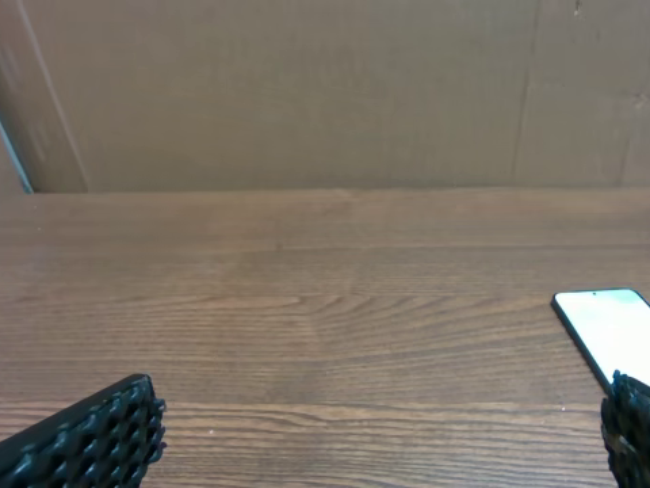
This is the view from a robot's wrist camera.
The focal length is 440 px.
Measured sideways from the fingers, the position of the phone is 7.7 inches right.
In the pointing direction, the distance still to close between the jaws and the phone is 7.7 inches.
